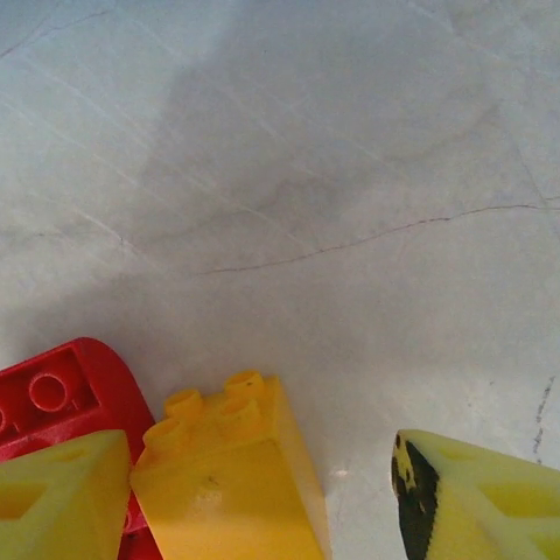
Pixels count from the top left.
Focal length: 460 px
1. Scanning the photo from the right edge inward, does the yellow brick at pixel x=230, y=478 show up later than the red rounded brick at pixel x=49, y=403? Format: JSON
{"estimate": "no"}
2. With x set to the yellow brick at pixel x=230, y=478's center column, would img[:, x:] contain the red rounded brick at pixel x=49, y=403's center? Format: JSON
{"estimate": "no"}
